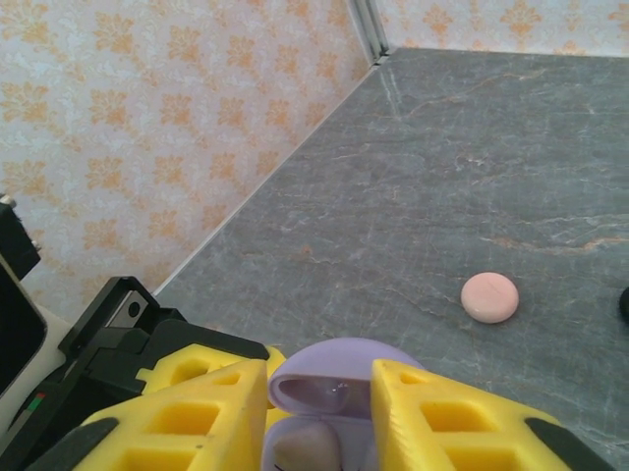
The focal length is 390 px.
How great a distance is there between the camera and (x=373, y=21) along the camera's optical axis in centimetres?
74.2

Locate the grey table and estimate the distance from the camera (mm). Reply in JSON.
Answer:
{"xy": [443, 147], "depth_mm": 520}

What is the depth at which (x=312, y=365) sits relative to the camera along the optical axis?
0.316 feet

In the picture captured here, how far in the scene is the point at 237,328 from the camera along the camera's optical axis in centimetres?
48.6

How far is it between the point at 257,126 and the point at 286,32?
0.17m

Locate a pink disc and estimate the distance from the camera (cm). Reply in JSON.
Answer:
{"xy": [490, 296], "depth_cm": 35.1}

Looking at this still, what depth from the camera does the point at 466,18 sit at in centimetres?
61.7

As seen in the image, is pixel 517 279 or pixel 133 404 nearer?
pixel 133 404

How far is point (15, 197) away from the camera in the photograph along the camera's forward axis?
0.50m

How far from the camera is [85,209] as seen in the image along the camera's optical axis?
0.56 m

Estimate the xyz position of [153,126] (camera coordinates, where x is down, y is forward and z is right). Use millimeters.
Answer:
(-161, 580, -250)

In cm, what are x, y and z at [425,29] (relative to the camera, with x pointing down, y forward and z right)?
(-36.6, 68.8, 19.2)

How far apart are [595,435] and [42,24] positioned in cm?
69.0

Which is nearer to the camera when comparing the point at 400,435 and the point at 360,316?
the point at 400,435

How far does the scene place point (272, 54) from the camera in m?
0.66

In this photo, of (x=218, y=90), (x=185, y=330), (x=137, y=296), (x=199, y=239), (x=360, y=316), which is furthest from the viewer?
(x=199, y=239)

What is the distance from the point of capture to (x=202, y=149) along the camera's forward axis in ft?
2.12

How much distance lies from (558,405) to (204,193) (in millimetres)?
579

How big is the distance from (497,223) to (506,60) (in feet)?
1.01
